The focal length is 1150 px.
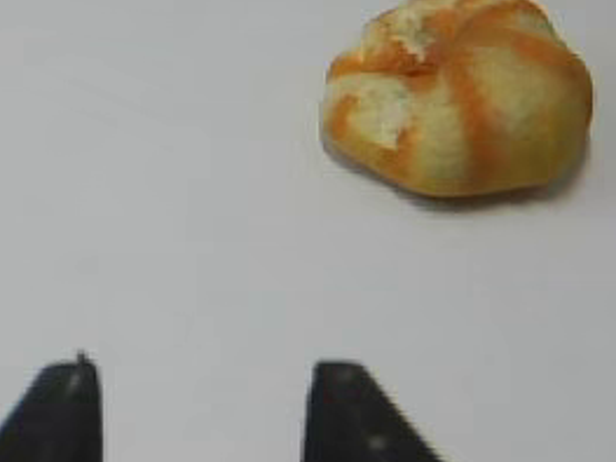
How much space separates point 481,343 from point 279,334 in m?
0.065

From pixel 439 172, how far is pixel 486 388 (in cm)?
7.7

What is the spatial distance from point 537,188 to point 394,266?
0.066 m

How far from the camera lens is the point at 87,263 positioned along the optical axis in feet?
1.315

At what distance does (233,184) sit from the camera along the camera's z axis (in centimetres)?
42.8

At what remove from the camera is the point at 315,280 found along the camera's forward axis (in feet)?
1.314

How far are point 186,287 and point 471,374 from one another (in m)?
0.098

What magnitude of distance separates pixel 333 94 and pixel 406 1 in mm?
84

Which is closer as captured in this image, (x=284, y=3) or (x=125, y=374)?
(x=125, y=374)

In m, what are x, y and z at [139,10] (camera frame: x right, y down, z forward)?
(-0.073, -0.096, 0.490)

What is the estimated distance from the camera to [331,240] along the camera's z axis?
41.3 cm

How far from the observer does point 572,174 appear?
0.440 m

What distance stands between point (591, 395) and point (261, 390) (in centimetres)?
10.3

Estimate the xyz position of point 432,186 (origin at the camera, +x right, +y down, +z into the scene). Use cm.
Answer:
(4.3, -1.6, 41.3)

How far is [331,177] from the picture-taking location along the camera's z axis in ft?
1.415

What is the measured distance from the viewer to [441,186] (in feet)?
1.355

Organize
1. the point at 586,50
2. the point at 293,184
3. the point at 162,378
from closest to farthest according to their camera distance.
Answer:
the point at 162,378
the point at 293,184
the point at 586,50

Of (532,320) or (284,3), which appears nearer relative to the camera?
(532,320)

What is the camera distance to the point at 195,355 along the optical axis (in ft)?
1.241

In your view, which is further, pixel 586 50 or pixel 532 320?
pixel 586 50

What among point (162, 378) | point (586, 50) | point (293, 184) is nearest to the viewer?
point (162, 378)

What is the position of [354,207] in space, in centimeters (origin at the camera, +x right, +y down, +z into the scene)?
(1.7, -0.9, 42.3)

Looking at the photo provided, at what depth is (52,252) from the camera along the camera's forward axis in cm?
40.3
